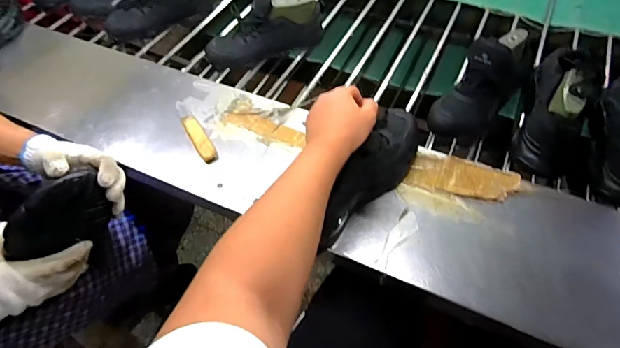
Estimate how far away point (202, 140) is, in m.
0.732
